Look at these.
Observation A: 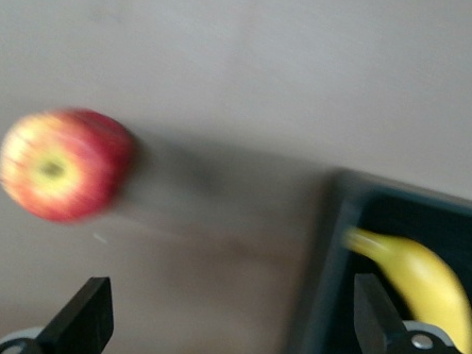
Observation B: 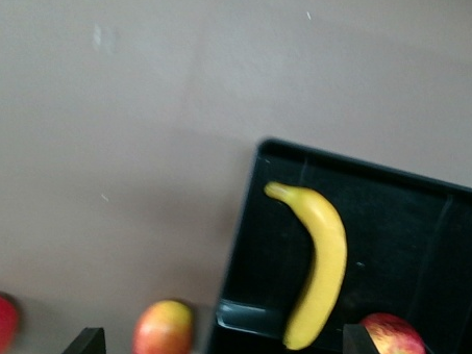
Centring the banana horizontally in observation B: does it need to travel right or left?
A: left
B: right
A
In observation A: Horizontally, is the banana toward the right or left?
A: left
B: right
B
